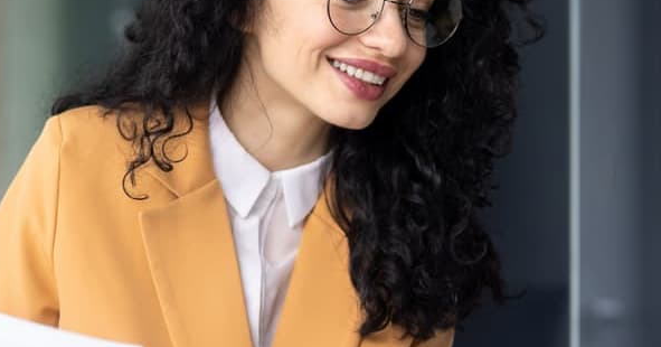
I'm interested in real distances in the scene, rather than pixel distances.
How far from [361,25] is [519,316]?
1.54 meters

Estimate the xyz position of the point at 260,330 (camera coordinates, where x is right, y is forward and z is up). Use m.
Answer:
(-0.08, 1.81, -0.18)

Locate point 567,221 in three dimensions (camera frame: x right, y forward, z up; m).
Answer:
(0.50, 3.23, -0.10)

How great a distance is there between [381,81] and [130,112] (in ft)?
1.01

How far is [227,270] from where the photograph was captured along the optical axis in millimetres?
1731

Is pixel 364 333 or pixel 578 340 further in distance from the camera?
pixel 578 340

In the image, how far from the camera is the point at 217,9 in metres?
1.88

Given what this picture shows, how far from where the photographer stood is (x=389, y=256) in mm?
1847

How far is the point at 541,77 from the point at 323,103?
1.53m

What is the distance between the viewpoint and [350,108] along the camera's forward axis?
177 cm

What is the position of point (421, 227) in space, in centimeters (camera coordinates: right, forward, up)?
(11, 193, -7)

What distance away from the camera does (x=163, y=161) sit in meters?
1.77

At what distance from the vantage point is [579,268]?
3.24 metres

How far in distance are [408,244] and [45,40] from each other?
6.92ft

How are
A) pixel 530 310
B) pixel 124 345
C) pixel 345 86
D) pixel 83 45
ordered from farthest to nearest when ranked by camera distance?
pixel 83 45, pixel 530 310, pixel 345 86, pixel 124 345

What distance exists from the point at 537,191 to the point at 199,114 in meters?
1.47

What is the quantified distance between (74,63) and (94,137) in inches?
79.3

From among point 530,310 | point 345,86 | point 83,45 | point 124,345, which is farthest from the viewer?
point 83,45

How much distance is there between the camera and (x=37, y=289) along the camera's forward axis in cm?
173

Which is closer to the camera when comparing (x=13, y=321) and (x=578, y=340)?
(x=13, y=321)

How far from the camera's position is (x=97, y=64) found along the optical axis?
371cm

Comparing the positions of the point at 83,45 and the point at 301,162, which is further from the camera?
the point at 83,45

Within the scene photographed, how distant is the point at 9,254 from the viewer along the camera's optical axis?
5.68 ft
